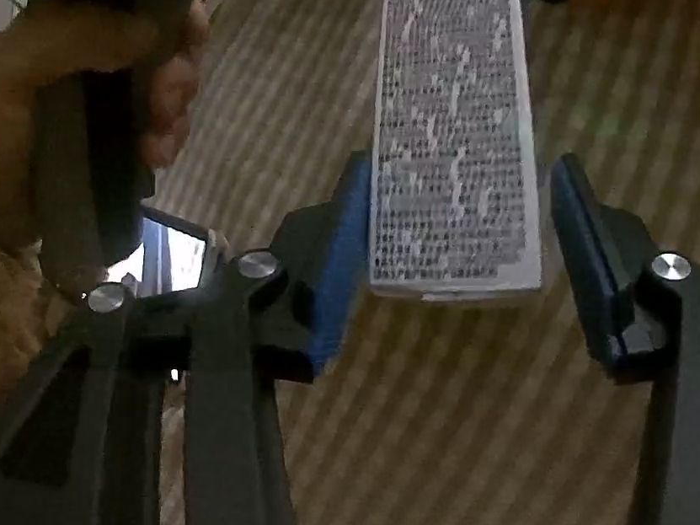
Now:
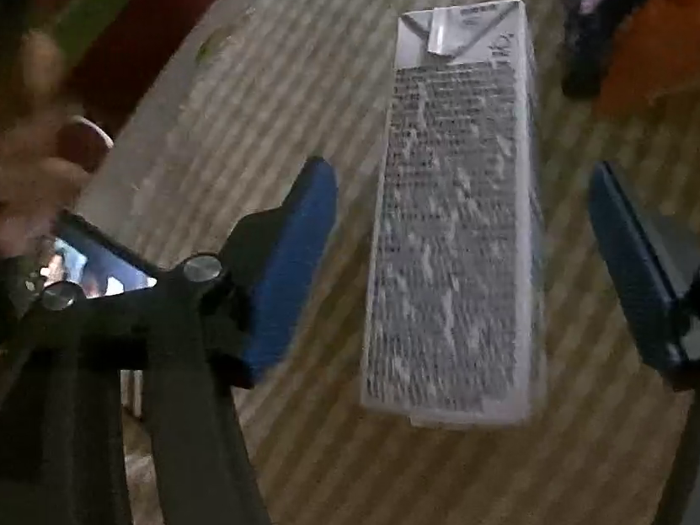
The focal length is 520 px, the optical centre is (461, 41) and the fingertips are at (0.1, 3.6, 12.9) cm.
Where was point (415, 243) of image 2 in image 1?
[418, 117]
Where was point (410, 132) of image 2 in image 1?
[408, 16]
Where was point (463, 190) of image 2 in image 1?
[463, 63]
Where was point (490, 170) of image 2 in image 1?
[488, 45]
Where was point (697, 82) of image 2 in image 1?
out of view
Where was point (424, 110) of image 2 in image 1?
out of view
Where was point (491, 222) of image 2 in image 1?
[492, 91]
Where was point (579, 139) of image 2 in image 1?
[559, 38]
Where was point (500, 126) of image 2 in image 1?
[495, 6]
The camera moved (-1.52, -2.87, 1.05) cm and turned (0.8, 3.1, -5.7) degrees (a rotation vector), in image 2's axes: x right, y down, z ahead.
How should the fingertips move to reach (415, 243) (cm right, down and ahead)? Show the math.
In image 1: (418, 117)
Lens distortion: too large to triangulate
Depth: about 11.6 cm
Right of the camera: about -1.1 cm
Down from the camera: about 4.8 cm
Offset = (right, down, depth) - fingertips = (-1.1, 4.8, 11.6) - (0.1, 3.6, 12.9) = (-1.2, 1.2, -1.3) cm
Between the fingers? yes
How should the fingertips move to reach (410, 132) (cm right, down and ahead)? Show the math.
In image 1: (408, 16)
Lens distortion: small
With the camera's turn undone = (408, 16) rotated by (-0.8, -3.1, 5.7) degrees = (382, 17)
Shift in y = 17 - 132 = -115 px
Pixels from centre = 17 - 41 = -24 px
Depth = (focal length * move down - pixels from centre * move ahead) / shift = (520 * (-2.87) - (-24) * 1.05) / (-115) = (-1492.4 - (-25.2)) / (-115) = -1467.2 / (-115) = 12.8 cm
Right of the camera = (x - centre x) * depth / focal length = (410 - 461) * 12.8 / 520 = -1.3 cm
Down from the camera = (y - centre y) * depth / focal length = (132 - 41) * 12.8 / 520 = 2.2 cm
Offset = (right, down, depth) - fingertips = (-1.3, 2.2, 12.8) - (0.1, 3.6, 12.9) = (-1.4, -1.4, -0.1) cm
Between the fingers? maybe
